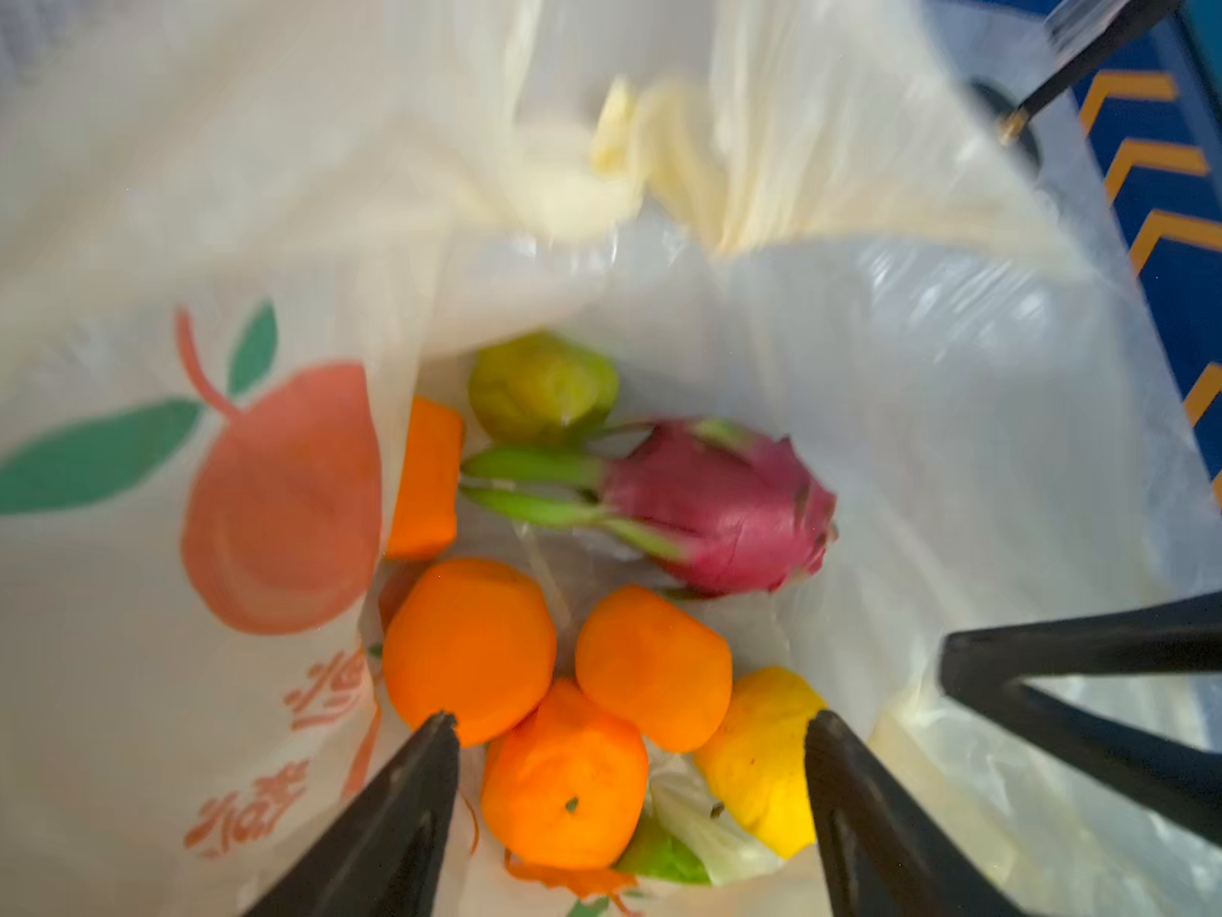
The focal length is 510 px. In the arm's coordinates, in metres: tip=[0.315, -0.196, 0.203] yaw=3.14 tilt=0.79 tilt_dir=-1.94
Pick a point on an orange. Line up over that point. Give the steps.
Orange: pixel (654, 666)
Spot straight below the gripper: (530, 658)
Gap right in the picture ≈ 0.056 m
Gap up in the picture ≈ -0.005 m
Picture right, in the arm's axes = (cos(yaw), sin(yaw)) = (cos(3.14), sin(3.14)) = (-1.000, 0.002)
Picture up, in the arm's axes = (-sin(yaw), cos(yaw)) = (-0.002, -1.000)
Move = gap right · picture right + gap up · picture up = 0.056 · (-1.000, 0.002) + (-0.005) · (-0.002, -1.000) = (-0.056, 0.005) m
New position = tip + move = (0.315, -0.196) + (-0.056, 0.005) = (0.259, -0.191) m
Length of the move = √((-0.056)² + 0.005²) = 0.056 m
Lined up before moving (within 0.02 m)? 0.056 ≥ 0.02, so no
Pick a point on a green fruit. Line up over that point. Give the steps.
Green fruit: pixel (542, 387)
Spot straight below the gripper: (530, 658)
Gap right in the picture ≈ -0.001 m
Gap up in the picture ≈ 0.112 m
Picture right, in the arm's axes = (cos(yaw), sin(yaw)) = (cos(3.14), sin(3.14)) = (-1.000, 0.002)
Picture up, in the arm's axes = (-sin(yaw), cos(yaw)) = (-0.002, -1.000)
Move = gap right · picture right + gap up · picture up = -0.001 · (-1.000, 0.002) + 0.112 · (-0.002, -1.000) = (0.001, -0.112) m
New position = tip + move = (0.315, -0.196) + (0.001, -0.112) = (0.316, -0.308) m
Length of the move = √(0.001² + (-0.112)²) = 0.112 m
Lined up before moving (within 0.02 m)? 0.112 ≥ 0.02, so no
